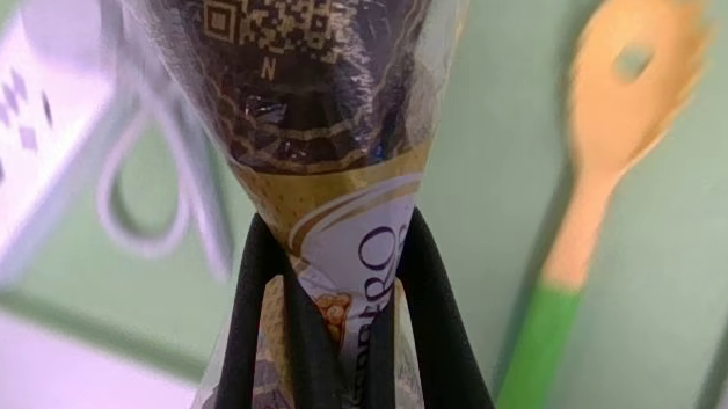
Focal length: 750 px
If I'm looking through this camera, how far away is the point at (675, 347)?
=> The depth is 0.269 m.
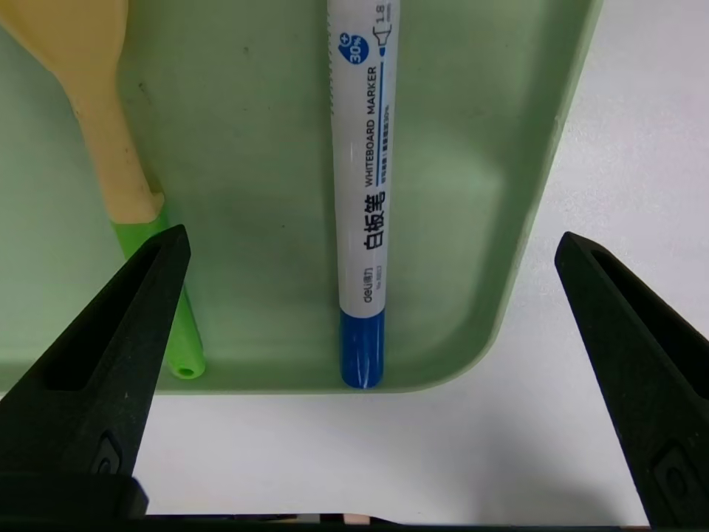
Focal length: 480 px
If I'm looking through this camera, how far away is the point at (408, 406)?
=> The depth is 0.220 m.
